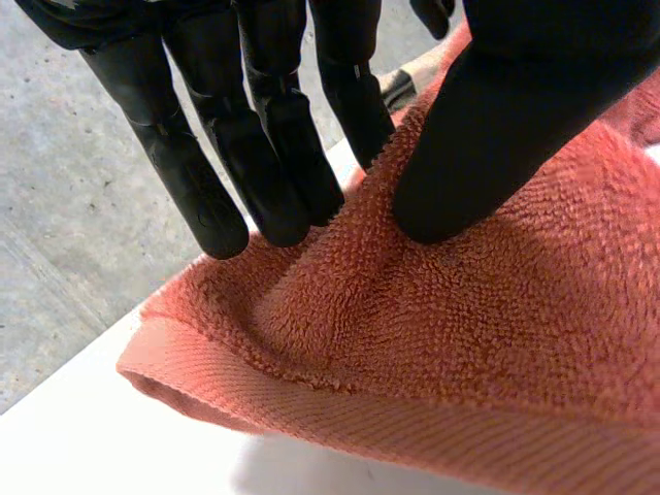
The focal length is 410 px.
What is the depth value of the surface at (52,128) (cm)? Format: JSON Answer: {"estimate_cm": 55.6}
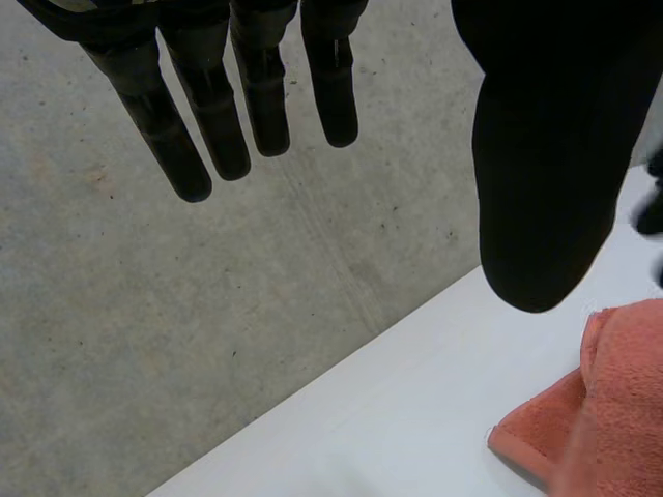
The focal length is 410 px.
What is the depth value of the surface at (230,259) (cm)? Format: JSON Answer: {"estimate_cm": 59.9}
